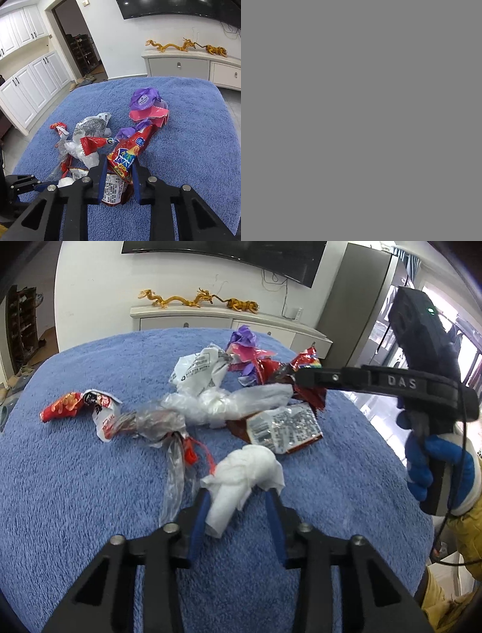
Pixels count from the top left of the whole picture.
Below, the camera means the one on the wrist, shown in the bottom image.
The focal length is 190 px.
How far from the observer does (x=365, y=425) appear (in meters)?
0.264

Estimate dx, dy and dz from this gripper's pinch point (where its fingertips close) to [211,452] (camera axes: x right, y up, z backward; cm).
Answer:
(-2.3, 2.8, -2.7)

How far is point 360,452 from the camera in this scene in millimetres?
211

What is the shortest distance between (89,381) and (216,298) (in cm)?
125.5

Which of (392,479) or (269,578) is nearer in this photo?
(269,578)

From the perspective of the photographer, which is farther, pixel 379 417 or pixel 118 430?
pixel 379 417

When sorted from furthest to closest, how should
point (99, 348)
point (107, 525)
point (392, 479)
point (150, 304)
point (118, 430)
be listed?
point (150, 304) > point (99, 348) > point (392, 479) > point (118, 430) > point (107, 525)

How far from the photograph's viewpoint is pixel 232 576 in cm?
9.8

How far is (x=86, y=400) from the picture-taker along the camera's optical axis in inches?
5.14

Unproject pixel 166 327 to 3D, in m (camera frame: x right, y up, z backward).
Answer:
(-0.415, 0.669, -0.848)

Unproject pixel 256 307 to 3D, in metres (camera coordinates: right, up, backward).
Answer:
(0.139, 1.043, -1.124)

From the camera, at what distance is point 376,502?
0.529 ft

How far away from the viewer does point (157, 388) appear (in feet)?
0.650

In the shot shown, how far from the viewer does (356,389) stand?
0.111 meters

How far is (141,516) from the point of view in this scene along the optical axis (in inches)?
4.29

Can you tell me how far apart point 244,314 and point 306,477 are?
127.5 centimetres

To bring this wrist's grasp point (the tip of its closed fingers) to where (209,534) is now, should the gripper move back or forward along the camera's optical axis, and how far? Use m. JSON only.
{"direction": "back", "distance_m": 0.022}

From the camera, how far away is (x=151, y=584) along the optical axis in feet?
0.144

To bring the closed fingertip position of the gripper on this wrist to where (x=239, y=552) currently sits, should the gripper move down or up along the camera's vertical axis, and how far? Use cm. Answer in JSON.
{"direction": "down", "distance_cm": 3.8}

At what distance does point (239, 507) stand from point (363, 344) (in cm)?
196.6

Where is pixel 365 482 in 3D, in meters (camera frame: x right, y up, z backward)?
(0.149, -0.044, -0.178)

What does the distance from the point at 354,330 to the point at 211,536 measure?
6.743 feet

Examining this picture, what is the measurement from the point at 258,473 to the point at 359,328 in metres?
1.991

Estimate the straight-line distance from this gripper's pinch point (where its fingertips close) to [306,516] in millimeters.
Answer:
62

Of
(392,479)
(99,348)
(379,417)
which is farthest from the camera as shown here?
(379,417)

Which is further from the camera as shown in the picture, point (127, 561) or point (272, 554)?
point (272, 554)

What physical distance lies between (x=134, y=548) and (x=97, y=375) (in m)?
0.245
